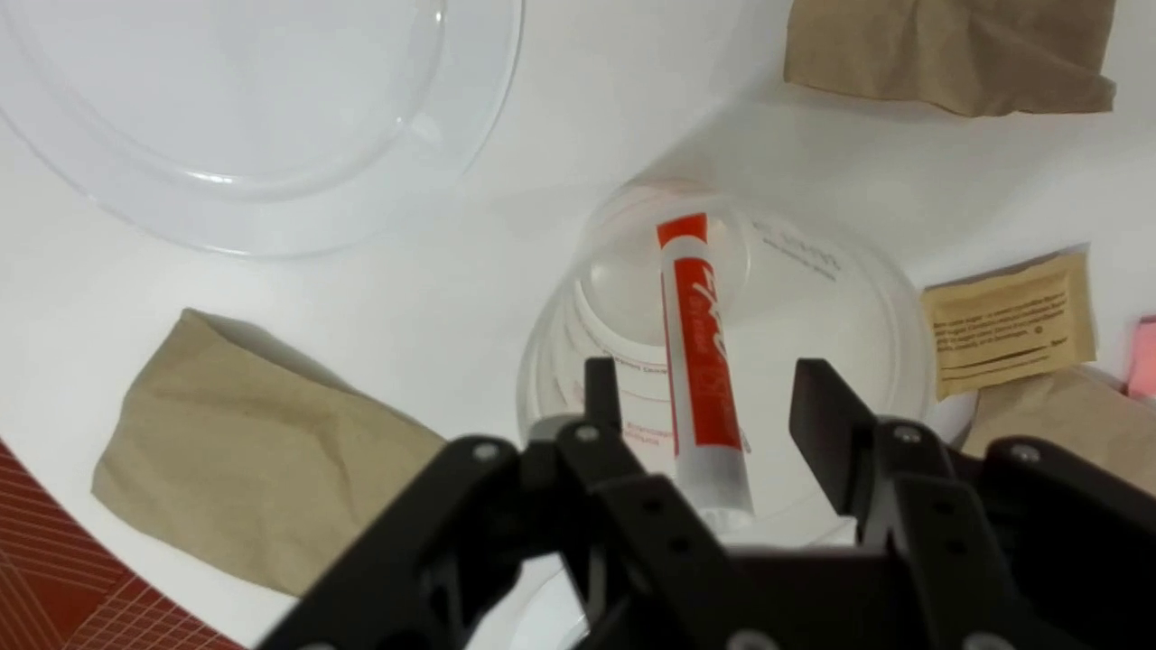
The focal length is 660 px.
Question: The red marker — how wide is it in reality?
Answer: 0.017 metres.

Question: How far is the red marker from where the picture was taken?
Answer: 0.191 metres.

